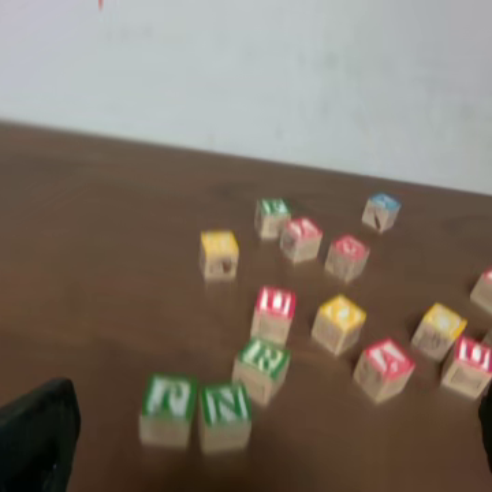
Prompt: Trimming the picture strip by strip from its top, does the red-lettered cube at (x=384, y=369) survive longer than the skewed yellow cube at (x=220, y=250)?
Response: yes

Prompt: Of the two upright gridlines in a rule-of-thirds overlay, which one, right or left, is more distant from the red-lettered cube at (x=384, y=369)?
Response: left

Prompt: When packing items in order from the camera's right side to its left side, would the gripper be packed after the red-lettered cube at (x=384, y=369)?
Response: yes

